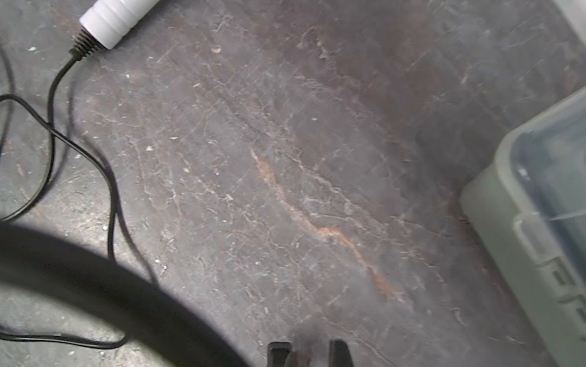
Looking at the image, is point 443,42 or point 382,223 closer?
point 382,223

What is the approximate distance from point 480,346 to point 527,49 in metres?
0.264

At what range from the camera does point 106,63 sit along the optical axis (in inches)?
14.00

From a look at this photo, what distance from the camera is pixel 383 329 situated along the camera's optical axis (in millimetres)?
283

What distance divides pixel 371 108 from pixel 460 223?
127mm

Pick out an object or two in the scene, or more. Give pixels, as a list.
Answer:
- cord (92, 279)

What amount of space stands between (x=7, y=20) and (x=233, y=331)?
14.89 inches

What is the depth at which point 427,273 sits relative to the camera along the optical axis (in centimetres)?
28.9

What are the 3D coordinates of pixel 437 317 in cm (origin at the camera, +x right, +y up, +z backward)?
(12.1, -10.4, -28.1)

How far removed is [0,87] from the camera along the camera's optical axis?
35.8 centimetres

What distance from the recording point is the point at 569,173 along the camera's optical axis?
0.169m

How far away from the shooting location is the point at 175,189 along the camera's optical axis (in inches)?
12.66

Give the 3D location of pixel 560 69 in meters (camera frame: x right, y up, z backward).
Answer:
(0.259, 0.102, -0.319)

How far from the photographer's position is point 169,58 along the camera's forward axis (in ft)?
1.154

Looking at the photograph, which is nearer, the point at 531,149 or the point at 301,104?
the point at 531,149

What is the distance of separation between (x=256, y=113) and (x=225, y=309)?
167 mm

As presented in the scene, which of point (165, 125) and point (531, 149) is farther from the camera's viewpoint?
point (165, 125)

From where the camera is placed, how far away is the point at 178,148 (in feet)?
1.083
